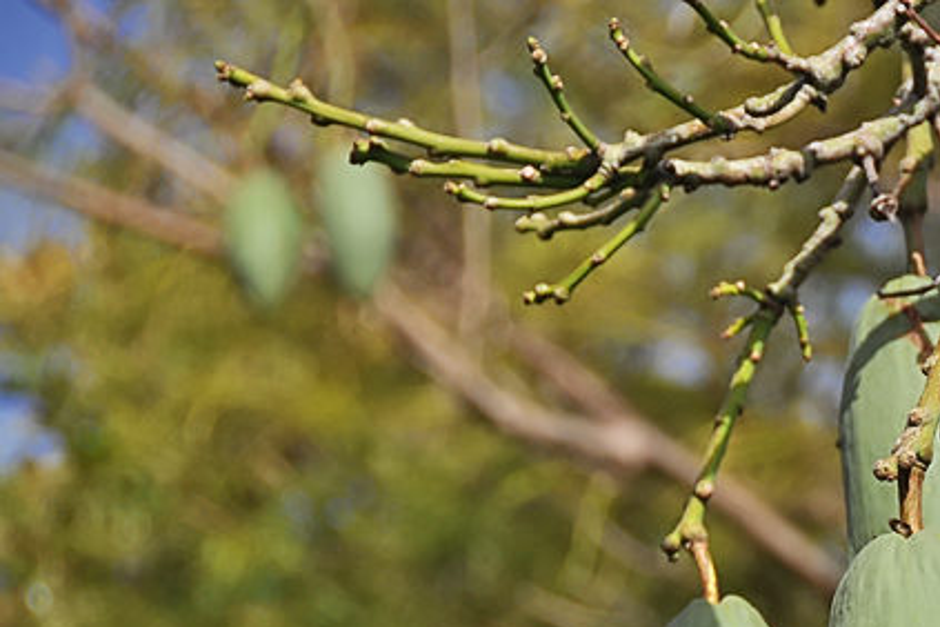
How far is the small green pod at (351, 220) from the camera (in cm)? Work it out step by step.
Edges: (336, 144), (366, 296)
Physical size ≈ 12.0 cm
Apparent size = √((366 − 336)² + (296 − 144)²) = 155 px
Focal length ≈ 5890 px
Distance = focal length × physical size / apparent size = 5890 × 12.0 / 155 = 456.0 cm
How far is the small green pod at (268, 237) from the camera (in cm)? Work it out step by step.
Edges: (253, 170), (275, 303)
Physical size ≈ 10.7 cm
Apparent size = √((275 − 253)² + (303 − 170)²) = 135 px
Distance = focal length × physical size / apparent size = 5890 × 10.7 / 135 = 466.8 cm
